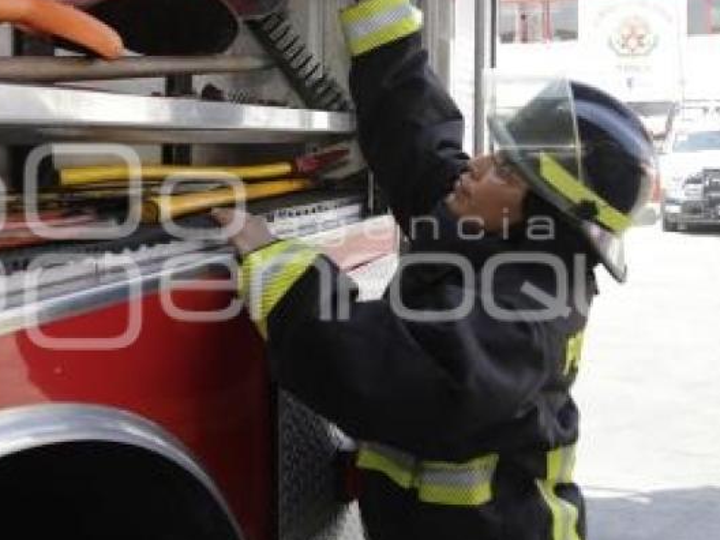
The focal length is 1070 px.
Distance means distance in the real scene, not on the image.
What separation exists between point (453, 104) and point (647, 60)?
2845cm

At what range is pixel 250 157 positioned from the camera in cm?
310

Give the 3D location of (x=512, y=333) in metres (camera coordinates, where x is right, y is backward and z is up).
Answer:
(0.25, -1.80, -0.11)

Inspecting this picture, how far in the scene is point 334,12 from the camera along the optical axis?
291cm

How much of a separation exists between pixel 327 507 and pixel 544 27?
96.8 ft

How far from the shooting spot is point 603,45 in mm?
29474

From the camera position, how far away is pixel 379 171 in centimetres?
256

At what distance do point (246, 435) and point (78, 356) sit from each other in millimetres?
562

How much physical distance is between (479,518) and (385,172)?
0.92 m

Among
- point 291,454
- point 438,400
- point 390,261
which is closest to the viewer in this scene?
point 438,400

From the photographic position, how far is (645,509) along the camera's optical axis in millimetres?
4586

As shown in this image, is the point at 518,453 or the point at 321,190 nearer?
the point at 518,453

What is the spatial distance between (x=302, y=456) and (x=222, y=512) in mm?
393

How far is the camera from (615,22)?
2971 cm

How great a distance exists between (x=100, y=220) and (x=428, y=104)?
1007 mm

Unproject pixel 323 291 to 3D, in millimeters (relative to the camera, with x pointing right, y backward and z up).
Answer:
(-58, -1705, -34)

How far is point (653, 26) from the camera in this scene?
29.5m

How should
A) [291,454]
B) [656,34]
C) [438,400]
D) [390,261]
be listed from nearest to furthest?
[438,400] < [291,454] < [390,261] < [656,34]

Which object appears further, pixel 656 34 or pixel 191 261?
pixel 656 34

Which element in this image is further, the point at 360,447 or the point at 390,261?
the point at 390,261

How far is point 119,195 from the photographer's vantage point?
1967 millimetres

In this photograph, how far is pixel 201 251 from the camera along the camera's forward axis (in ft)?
5.78

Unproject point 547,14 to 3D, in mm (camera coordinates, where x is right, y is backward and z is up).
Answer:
(5294, -30269, 7230)
